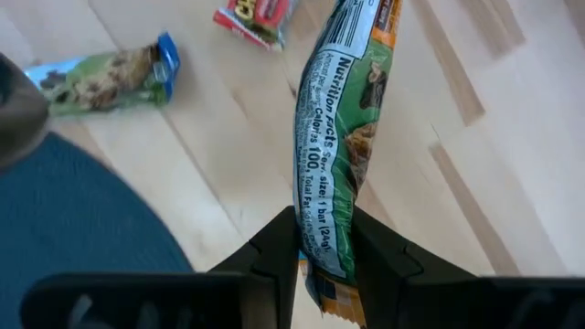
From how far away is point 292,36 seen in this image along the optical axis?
0.182m

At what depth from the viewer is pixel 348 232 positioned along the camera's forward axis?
0.085 meters

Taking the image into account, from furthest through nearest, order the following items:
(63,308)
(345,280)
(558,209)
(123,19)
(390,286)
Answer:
(558,209) → (123,19) → (345,280) → (390,286) → (63,308)

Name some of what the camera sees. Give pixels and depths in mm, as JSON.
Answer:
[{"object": "held bar", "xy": [340, 145], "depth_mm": 80}]

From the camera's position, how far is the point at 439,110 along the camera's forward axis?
0.191 meters

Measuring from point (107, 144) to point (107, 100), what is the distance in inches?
1.24

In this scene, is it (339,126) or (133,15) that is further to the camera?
(133,15)

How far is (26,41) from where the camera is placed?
0.577 ft

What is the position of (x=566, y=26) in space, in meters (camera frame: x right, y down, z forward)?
(0.174, -0.091, 0.188)

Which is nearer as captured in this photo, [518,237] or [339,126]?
[339,126]

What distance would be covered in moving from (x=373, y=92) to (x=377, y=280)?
0.048 metres

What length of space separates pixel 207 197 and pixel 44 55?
0.427 ft

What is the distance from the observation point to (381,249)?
7.0 cm

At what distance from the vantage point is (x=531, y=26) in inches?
7.38

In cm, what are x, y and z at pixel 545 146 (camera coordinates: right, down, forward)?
(16.8, -1.4, 19.7)

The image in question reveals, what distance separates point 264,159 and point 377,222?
11.3 centimetres

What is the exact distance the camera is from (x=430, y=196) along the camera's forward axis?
197 mm

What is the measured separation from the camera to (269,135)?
18.8 cm
